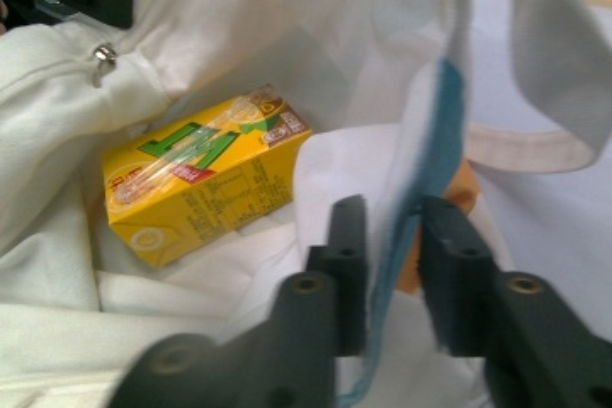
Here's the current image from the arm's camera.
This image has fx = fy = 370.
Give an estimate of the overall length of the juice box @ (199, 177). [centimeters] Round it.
It's 10 centimeters long.
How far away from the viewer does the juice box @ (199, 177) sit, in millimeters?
About 179 millimeters.
